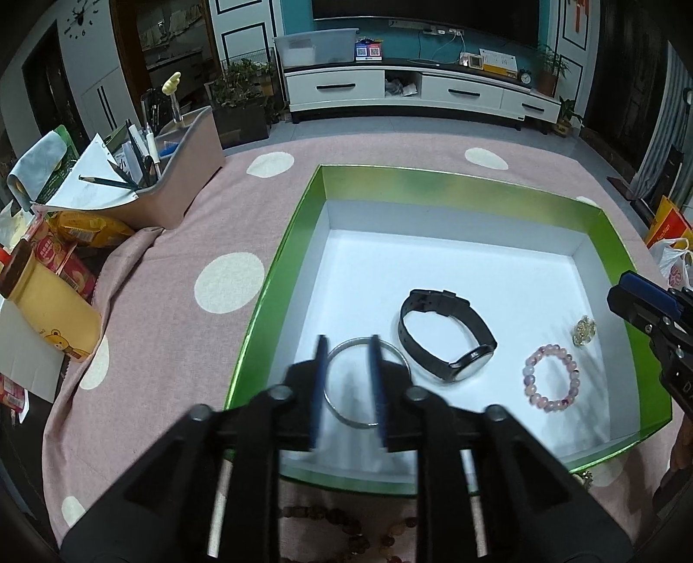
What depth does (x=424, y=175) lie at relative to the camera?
18.8 centimetres

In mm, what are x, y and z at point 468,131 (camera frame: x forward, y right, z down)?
(1394, 779, -912)

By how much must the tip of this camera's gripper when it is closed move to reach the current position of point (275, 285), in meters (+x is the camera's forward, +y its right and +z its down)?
(0.010, -0.038, -0.029)

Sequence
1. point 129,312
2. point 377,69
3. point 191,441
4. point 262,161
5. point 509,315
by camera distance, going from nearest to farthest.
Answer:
point 191,441 → point 509,315 → point 129,312 → point 262,161 → point 377,69

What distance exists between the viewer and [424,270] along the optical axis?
21.8 cm

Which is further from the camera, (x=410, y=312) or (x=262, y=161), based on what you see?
(x=262, y=161)

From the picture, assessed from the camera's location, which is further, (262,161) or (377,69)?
(377,69)

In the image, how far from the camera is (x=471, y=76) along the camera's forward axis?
3.964 feet

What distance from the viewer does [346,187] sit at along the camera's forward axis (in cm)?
21.0

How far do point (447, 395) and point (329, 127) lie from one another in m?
1.628

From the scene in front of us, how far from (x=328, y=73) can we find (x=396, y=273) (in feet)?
5.195

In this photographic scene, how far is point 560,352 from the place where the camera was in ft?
0.514

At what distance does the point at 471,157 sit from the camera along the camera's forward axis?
13.41 inches

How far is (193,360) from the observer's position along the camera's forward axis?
0.180 m

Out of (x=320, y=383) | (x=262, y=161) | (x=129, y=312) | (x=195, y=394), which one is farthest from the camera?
(x=262, y=161)

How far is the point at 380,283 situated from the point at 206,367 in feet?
0.506

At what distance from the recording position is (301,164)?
342 millimetres

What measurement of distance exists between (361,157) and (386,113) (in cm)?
149.6

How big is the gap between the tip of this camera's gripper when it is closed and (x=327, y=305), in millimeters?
75

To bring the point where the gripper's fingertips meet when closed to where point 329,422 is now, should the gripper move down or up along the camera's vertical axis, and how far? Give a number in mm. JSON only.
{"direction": "down", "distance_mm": 58}

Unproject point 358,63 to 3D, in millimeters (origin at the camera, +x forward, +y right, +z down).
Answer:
(1223, 71, -1260)

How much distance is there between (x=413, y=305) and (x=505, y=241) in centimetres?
12.2

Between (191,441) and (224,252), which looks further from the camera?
(224,252)

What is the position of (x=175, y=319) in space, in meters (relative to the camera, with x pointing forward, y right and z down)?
(0.203, -0.155, 0.041)

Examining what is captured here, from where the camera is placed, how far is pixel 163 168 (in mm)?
259

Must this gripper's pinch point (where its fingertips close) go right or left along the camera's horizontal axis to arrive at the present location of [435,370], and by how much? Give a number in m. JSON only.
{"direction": "right", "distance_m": 0.055}

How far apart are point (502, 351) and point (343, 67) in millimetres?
1657
